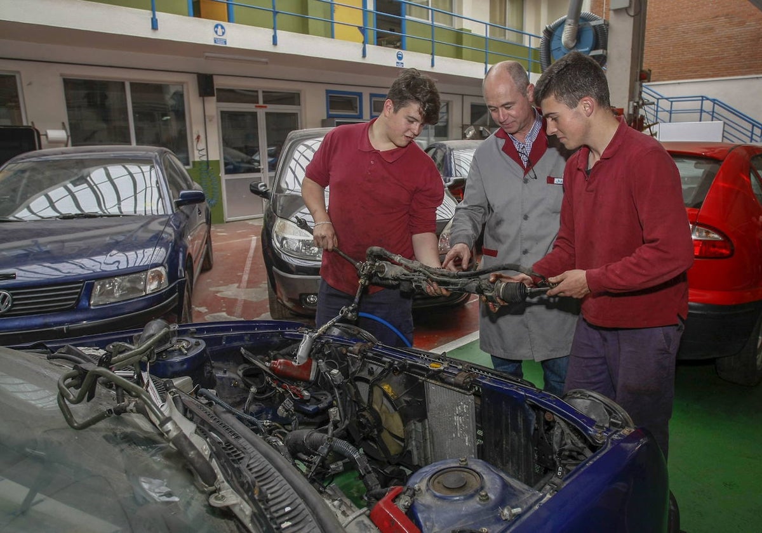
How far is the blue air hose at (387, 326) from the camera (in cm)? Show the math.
Endpoints: (359, 312), (412, 345)
True span ≈ 31.0 cm
Apparent span = √((412 - 359)² + (345 - 312)²) = 62 px
Focal length ≈ 530 px
Distance = focal length × true span / apparent span = 530 × 31.0 / 62 = 265.0 cm
